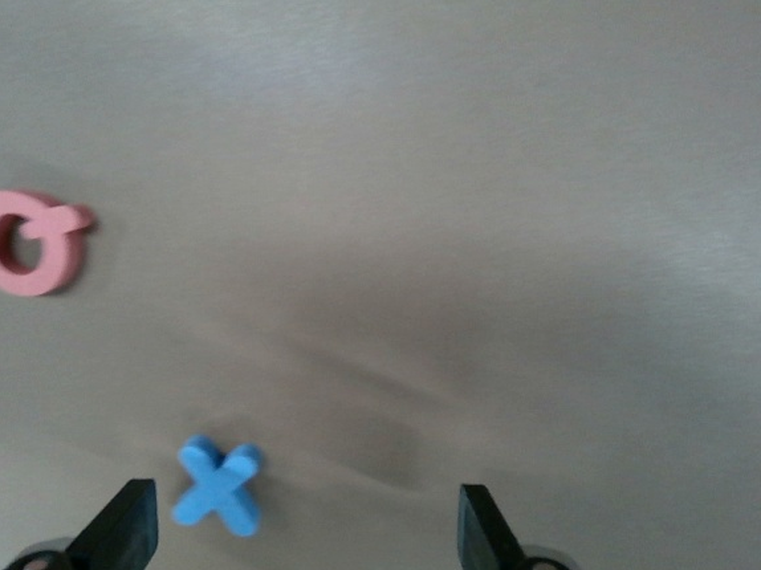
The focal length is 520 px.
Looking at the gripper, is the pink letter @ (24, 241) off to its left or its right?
left
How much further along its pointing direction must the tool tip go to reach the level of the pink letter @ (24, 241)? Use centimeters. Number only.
0.5
